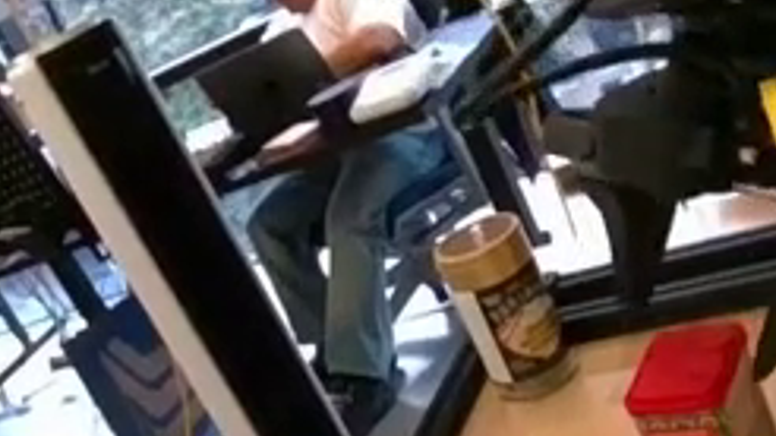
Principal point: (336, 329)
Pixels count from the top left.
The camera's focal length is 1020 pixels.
- in camera coordinates (x right, y down, z forward), what is the position of the red lid? use inches.
= (6.2, 0.7, 18.1)
